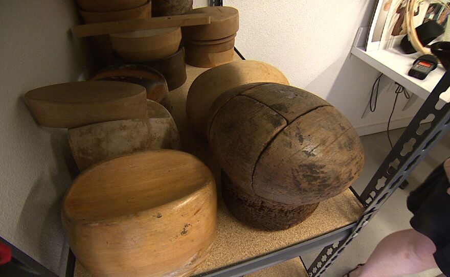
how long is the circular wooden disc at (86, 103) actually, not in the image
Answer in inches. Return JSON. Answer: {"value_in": 8.5}
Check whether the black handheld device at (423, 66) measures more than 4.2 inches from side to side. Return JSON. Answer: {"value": false}
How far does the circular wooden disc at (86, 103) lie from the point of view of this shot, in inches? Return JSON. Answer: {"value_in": 23.7}
